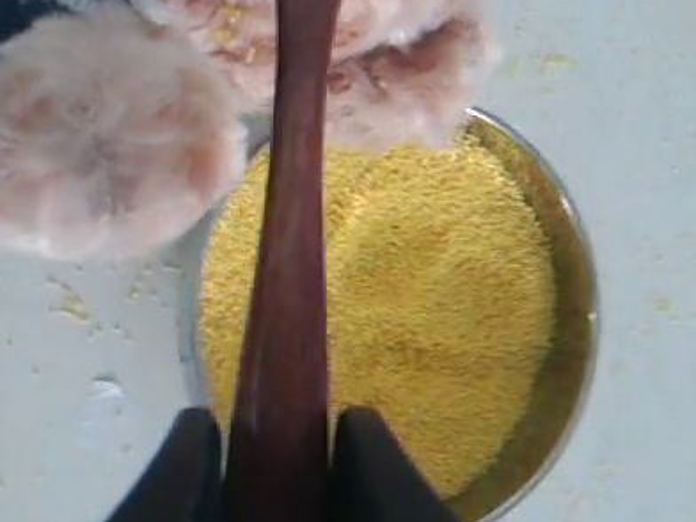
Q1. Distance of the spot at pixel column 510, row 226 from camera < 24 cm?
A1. no

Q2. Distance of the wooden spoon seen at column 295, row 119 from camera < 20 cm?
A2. yes

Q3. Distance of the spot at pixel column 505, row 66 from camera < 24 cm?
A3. no

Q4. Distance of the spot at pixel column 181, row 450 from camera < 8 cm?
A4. no

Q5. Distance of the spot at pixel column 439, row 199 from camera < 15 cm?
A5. no

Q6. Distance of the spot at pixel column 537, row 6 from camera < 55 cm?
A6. yes

